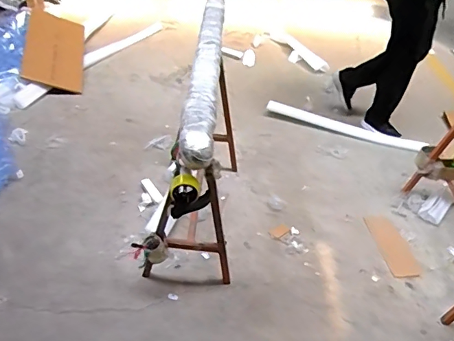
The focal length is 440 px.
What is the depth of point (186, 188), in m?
1.408
